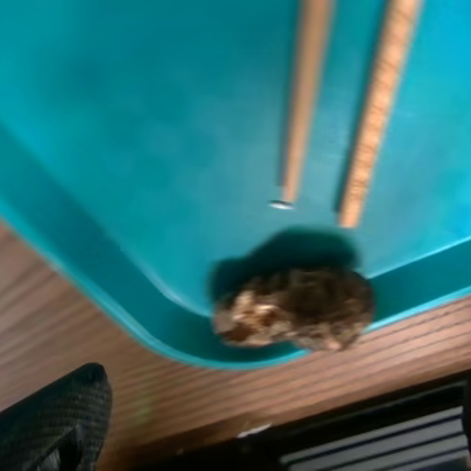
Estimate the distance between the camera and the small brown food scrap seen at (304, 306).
The small brown food scrap seen at (304, 306) sits about 15.0 centimetres away.
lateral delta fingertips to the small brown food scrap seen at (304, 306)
My estimate is 0.6 centimetres right.
